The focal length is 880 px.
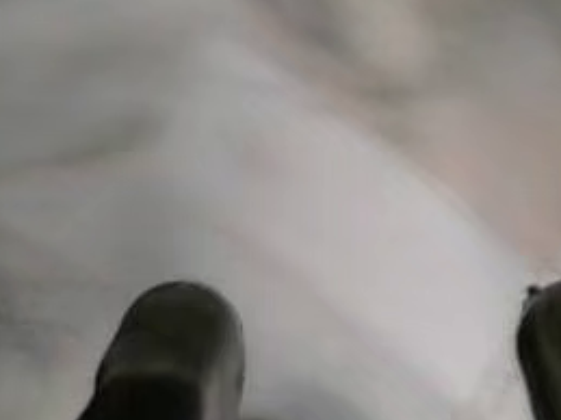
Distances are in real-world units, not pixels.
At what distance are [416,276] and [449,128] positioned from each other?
0.112 metres

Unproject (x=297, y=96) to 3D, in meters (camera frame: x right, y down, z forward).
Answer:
(0.013, -0.086, 0.668)

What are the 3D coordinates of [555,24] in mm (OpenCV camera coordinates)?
(204, -137, 662)

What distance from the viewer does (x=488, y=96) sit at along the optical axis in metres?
0.656

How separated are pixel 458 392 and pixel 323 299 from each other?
0.116m

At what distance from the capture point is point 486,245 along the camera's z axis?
2.095 feet

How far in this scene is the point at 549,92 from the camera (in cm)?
65.4

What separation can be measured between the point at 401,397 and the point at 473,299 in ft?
0.286

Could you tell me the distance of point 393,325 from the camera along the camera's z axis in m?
0.633

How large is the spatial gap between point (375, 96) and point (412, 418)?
239 millimetres

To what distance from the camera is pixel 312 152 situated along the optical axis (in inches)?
25.94

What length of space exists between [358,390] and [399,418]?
0.115 feet

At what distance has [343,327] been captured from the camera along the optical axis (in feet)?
2.081

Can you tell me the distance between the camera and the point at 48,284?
2.184ft

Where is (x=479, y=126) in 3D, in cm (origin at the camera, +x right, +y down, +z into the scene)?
(14.7, -6.1, 65.3)

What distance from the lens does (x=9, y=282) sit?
673 mm

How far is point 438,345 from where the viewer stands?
629 millimetres
